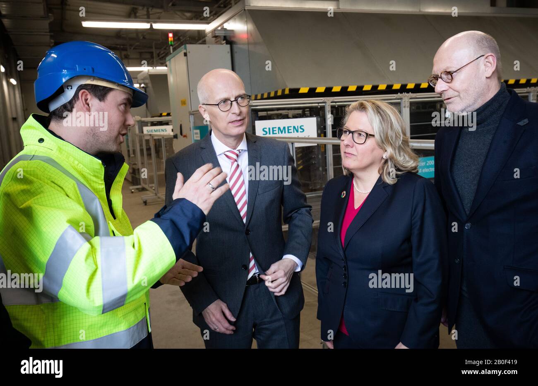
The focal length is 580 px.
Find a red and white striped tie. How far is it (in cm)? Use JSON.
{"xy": [239, 195], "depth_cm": 195.6}
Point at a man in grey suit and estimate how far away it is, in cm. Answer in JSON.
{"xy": [245, 228], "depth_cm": 191.2}
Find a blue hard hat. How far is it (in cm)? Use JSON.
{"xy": [80, 66], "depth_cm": 151.2}
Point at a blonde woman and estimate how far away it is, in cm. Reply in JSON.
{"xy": [380, 240], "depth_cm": 180.1}
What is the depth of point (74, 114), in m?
1.52
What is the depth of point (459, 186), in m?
1.81
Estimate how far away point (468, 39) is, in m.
1.76
